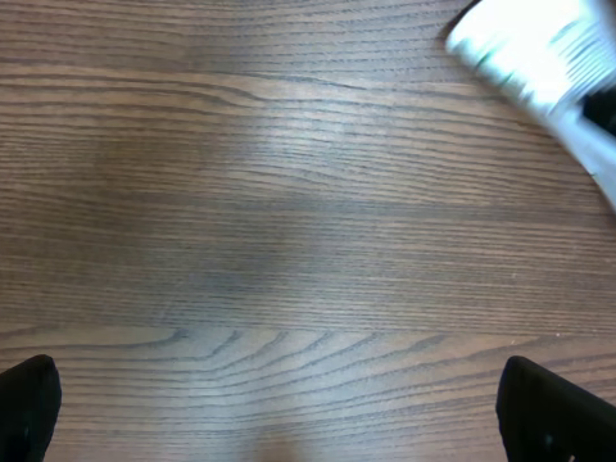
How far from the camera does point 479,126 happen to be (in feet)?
0.87

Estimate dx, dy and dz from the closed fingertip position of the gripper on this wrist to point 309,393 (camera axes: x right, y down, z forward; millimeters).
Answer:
(10, 81, 201)

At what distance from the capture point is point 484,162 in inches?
10.67

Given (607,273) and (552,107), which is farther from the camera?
(607,273)

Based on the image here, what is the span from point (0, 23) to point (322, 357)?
0.28 metres

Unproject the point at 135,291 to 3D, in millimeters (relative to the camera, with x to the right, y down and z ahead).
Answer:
(-112, 40, 262)

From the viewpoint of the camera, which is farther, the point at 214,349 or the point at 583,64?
the point at 214,349

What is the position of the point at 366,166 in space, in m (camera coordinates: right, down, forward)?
(0.035, -0.040, 0.262)

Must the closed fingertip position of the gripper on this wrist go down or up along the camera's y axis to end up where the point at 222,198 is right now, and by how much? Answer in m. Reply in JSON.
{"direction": "up", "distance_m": 0.054}

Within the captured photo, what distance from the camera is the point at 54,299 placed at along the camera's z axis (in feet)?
0.84

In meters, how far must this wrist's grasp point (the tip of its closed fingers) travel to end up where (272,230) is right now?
0.17

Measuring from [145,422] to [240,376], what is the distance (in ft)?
0.25

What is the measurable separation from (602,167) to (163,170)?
26.4 cm

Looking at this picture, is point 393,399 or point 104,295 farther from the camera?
point 393,399

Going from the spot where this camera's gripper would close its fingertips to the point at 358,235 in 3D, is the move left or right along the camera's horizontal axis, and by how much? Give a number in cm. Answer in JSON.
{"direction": "right", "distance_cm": 4.1}

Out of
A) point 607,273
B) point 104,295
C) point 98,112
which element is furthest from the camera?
point 607,273

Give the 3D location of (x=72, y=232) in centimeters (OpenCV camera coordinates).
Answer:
(-14.8, 0.1, 24.9)

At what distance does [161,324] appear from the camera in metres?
0.27

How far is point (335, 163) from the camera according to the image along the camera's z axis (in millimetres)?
259

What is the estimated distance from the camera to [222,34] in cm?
23.4

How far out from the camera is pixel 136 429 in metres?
0.29

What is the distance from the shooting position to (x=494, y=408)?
0.09 meters

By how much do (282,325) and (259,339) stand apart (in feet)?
0.06

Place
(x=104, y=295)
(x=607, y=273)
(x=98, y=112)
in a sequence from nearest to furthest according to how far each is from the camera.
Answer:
1. (x=98, y=112)
2. (x=104, y=295)
3. (x=607, y=273)

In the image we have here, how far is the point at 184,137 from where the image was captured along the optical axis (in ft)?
0.80

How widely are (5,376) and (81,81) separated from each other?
0.20 metres

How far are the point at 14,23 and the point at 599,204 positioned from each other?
14.74 inches
